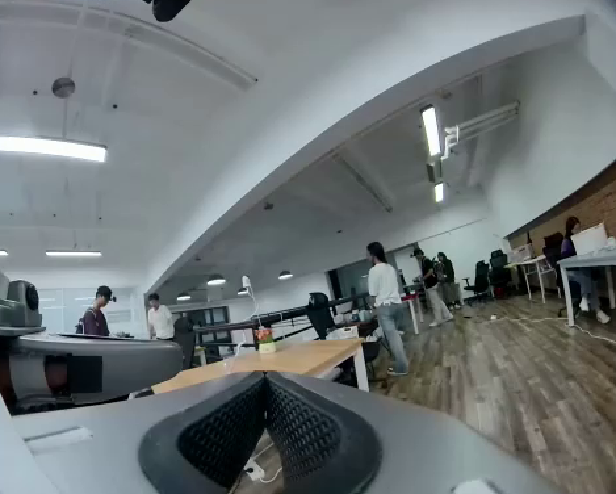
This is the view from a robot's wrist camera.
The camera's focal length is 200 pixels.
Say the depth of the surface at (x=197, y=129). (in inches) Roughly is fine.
I'd say 90 inches.
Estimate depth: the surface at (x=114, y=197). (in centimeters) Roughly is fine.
I'd estimate 260 centimeters.
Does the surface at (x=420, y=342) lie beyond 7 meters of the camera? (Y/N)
N
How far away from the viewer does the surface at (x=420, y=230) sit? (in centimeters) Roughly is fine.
572 centimeters.
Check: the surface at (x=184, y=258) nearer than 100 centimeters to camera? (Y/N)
N
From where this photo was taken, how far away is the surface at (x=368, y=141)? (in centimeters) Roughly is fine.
Looks like 341 centimeters.
